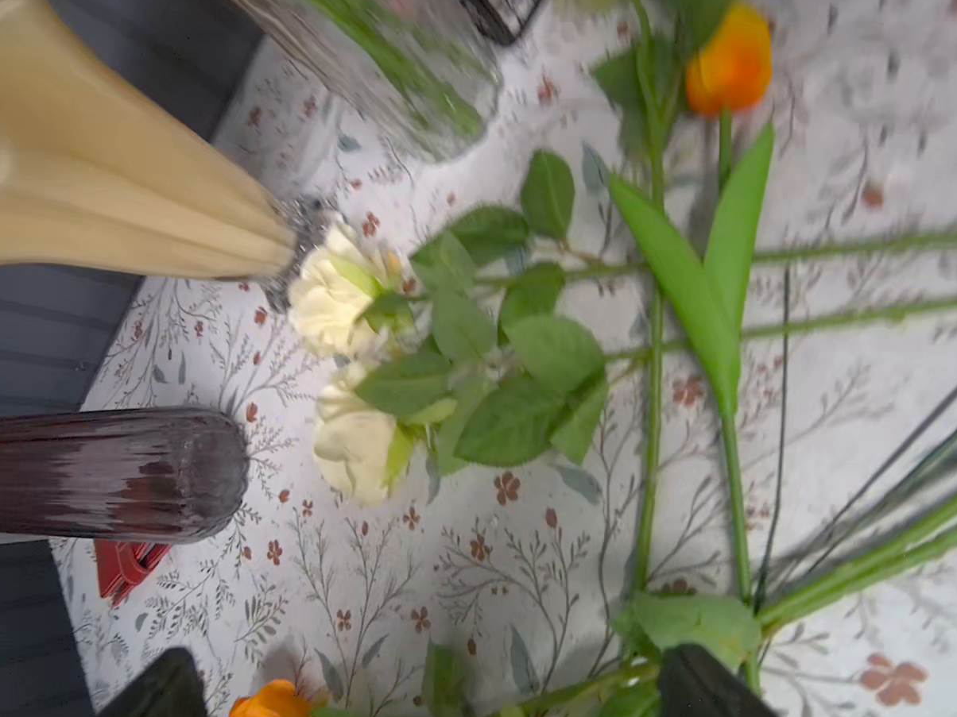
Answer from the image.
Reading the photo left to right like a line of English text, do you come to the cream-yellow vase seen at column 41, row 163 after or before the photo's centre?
Before.
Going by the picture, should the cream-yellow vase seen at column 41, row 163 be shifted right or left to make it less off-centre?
Right.
